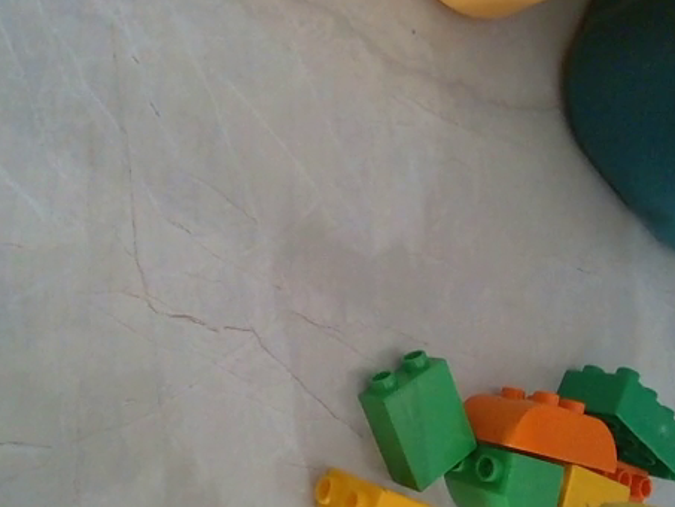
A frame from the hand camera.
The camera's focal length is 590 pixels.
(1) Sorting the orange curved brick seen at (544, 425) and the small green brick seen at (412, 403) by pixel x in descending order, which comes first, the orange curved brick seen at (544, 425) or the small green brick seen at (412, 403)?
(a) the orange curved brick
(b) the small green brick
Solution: (a)
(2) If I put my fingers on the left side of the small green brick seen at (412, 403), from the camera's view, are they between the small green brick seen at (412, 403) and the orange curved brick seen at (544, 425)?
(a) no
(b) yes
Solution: (a)
